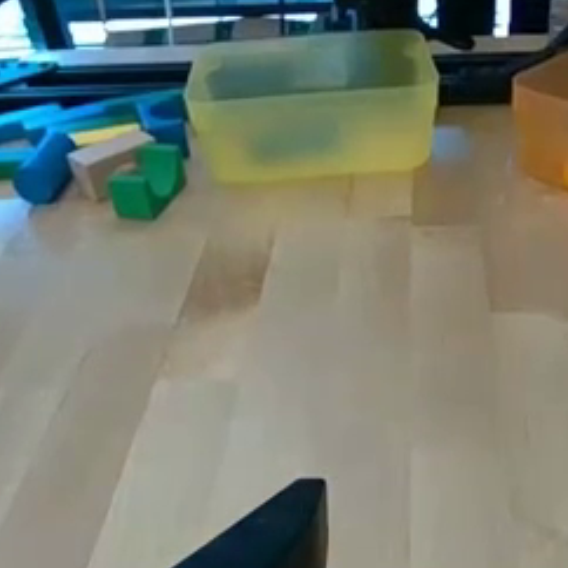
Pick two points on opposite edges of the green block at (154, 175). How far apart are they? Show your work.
Physical size ~ 6.8 cm
Endpoints: (117, 213), (180, 150)
Size in the image = sqrt((180 - 117)**2 + (213 - 150)**2) = 89 px
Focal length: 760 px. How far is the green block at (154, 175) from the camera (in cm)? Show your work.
Depth = focal length * physical size / size in the image = 760 * 6.8 / 89 = 58.1 cm
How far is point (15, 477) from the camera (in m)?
0.368
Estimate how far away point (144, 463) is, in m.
0.372
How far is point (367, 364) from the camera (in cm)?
42.0
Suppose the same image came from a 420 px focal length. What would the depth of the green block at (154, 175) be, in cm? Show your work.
Depth = focal length * physical size / size in the image = 420 * 6.8 / 89 = 32.1 cm
